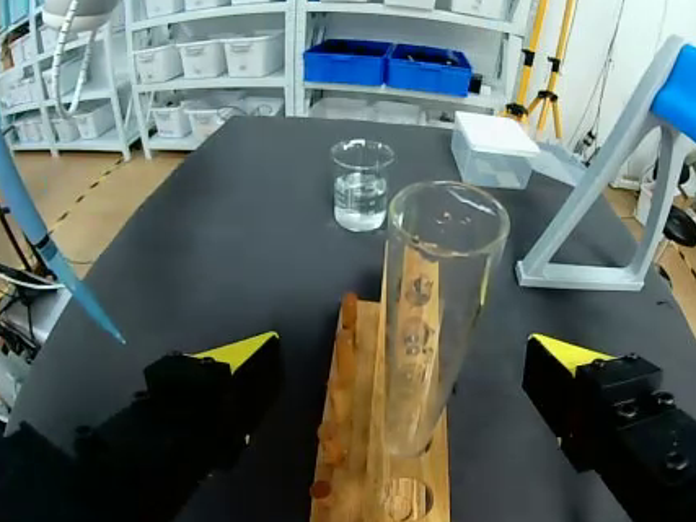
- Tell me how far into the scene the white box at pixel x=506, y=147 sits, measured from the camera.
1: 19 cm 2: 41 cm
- 2
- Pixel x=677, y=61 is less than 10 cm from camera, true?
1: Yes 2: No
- 2
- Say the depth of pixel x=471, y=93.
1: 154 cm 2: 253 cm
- 1
